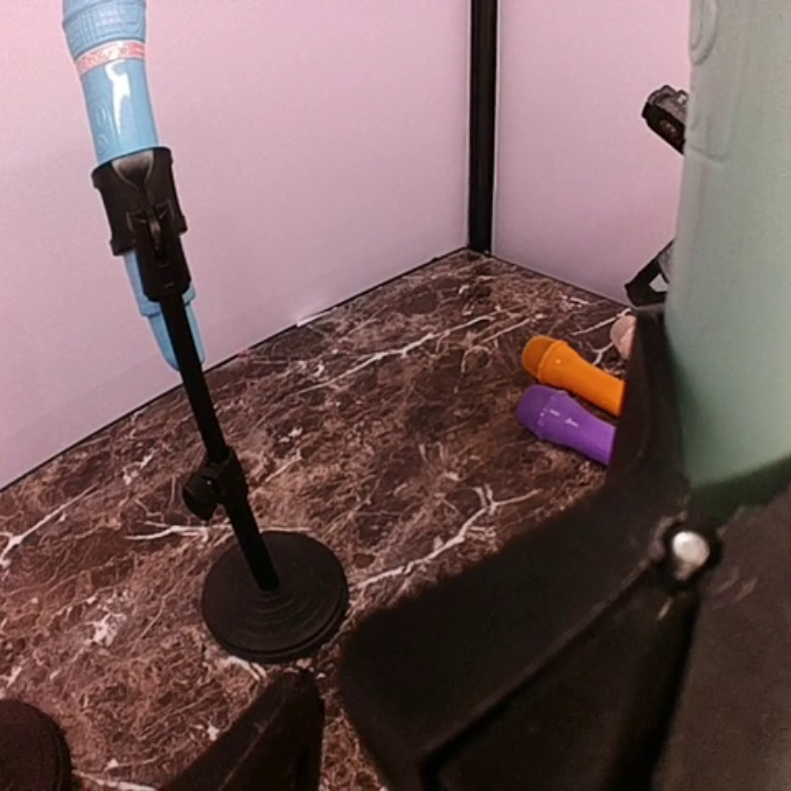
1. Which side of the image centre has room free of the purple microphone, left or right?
left
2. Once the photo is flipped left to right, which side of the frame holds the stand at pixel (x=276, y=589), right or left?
right
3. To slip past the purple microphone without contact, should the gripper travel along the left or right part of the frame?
left
